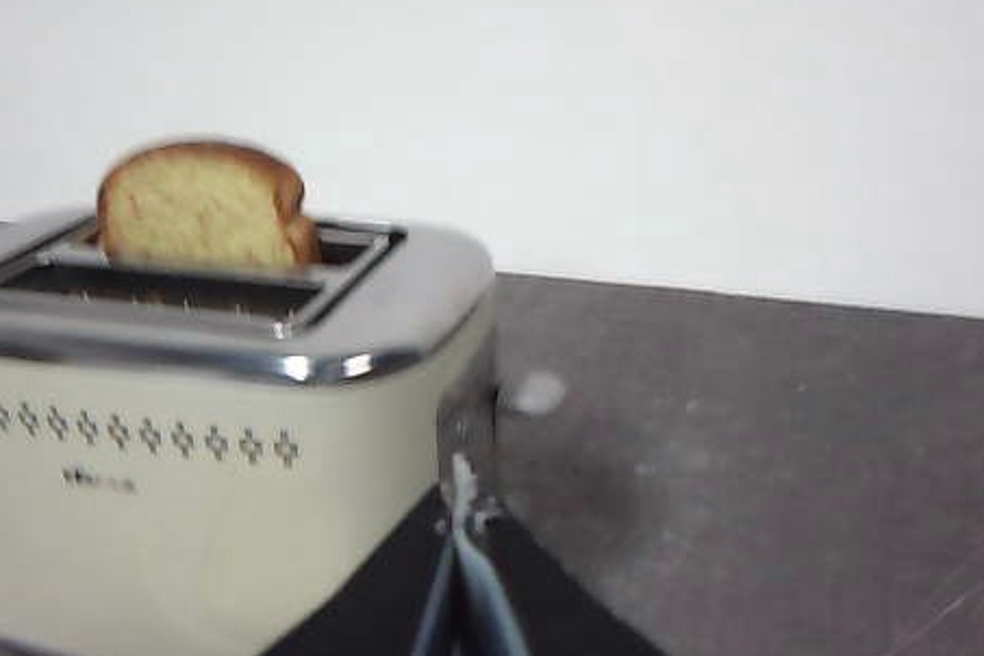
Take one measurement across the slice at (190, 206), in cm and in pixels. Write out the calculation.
Physical span ≈ 9.7 cm
Edges: (96, 206), (303, 206)
Apparent span = 303 - 96 = 207 px
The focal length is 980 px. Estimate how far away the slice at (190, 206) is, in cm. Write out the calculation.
Depth = focal length × physical span / apparent span = 980 × 9.7 / 207 = 45.9 cm
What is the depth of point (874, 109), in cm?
70.8
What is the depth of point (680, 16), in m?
0.719
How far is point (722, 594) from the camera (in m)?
0.486
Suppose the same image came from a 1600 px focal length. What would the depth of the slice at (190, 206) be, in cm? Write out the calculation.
Depth = focal length × physical span / apparent span = 1600 × 9.7 / 207 = 75.0 cm
